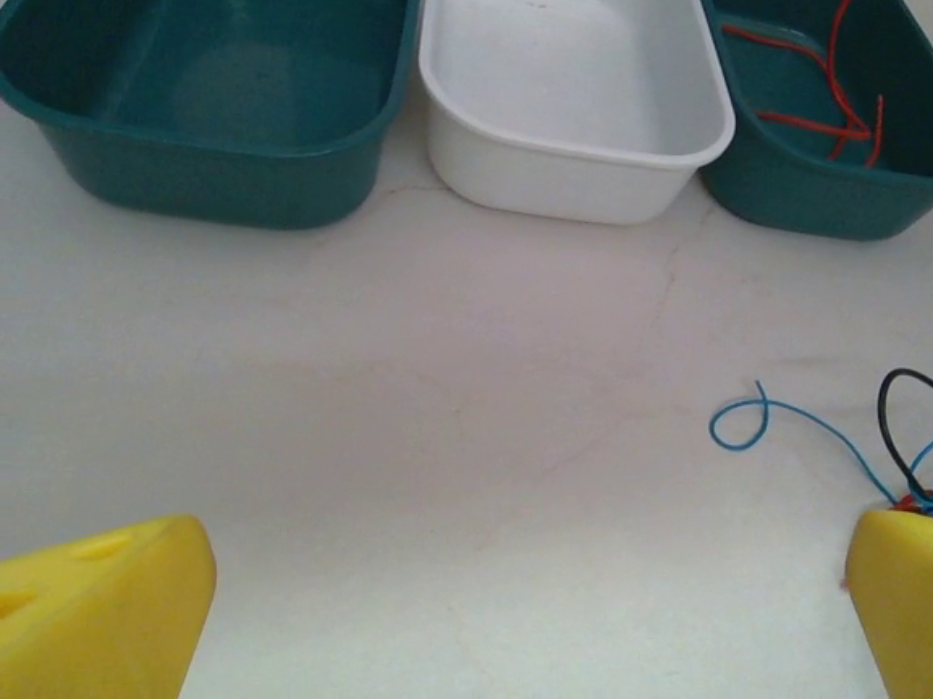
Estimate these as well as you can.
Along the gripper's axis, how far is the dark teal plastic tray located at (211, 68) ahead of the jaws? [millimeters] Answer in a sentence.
Projected onto the approach axis, the distance from the fingertips to the dark teal plastic tray located at (211, 68) comes to 307mm.
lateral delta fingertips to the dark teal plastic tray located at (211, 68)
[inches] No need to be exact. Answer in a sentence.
The TCP must translate sideways to align with the dark teal plastic tray located at (211, 68), by 7in to the left.
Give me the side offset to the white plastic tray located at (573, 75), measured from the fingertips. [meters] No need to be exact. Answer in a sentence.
The lateral shift required before the jaws line up with the white plastic tray located at (573, 75) is 0.03m to the right.
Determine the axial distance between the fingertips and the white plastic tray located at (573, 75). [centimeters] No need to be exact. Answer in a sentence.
The forward offset of the white plastic tray located at (573, 75) from the gripper's fingertips along the approach axis is 38cm.
